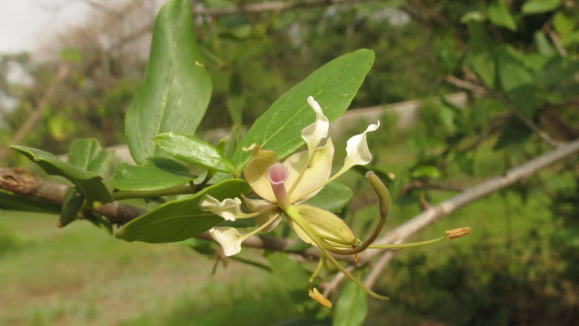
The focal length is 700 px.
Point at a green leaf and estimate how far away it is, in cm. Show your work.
Pixel: (169, 83)
Opposite edges: (141, 163), (186, 0)
Apparent size = √((186 − 141)² + (163 − 0)²) = 169 px
Real size ≈ 4.5 cm
Depth = focal length × real size / apparent size = 700 × 4.5 / 169 = 18.6 cm
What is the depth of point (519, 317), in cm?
81.6
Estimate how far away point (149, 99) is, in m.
0.184
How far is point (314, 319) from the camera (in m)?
0.260
